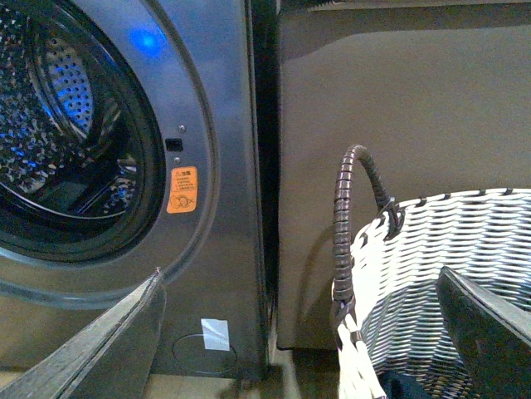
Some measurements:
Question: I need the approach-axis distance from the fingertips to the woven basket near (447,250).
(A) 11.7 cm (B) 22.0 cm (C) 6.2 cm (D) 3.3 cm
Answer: B

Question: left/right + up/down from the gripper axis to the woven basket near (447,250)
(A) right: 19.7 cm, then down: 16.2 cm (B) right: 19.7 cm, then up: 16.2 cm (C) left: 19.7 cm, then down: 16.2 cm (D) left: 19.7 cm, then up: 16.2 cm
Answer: A

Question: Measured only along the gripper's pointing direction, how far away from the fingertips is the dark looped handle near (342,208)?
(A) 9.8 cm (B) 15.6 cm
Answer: A

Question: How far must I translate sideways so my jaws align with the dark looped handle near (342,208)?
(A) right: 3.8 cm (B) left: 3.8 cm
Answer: A

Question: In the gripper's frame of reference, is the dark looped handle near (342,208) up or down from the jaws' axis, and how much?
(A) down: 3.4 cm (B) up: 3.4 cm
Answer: A

